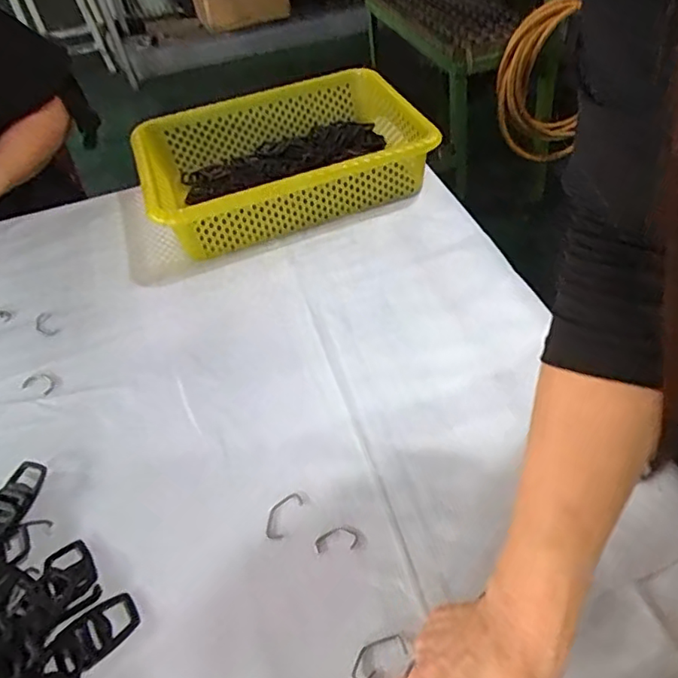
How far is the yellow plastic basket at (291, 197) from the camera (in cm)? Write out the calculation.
Edge pixels: (144, 207), (439, 130)
True span ≈ 40.3 cm
Span in the image = sqrt((439 - 144)^2 + (207 - 130)^2) = 305 px
Focal length ≈ 580 px
Distance = focal length * true span / span in the image = 580 * 40.3 / 305 = 76.6 cm
